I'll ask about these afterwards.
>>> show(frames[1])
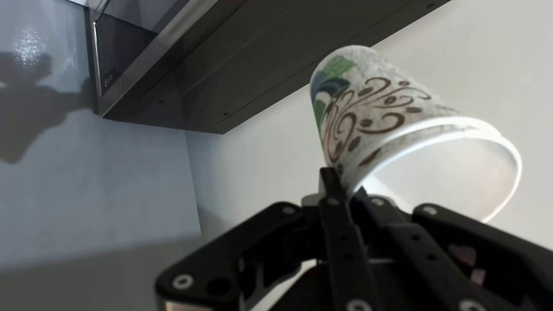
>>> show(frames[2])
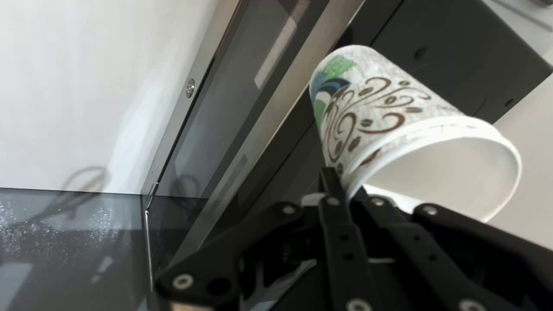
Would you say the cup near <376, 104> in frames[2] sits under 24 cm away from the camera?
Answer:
yes
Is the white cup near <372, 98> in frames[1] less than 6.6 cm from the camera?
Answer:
no
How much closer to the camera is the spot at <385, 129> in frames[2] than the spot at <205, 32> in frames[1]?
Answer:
30.3 cm
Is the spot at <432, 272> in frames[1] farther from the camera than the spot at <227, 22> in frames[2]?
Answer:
no
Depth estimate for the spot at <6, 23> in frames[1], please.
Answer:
58.6 cm
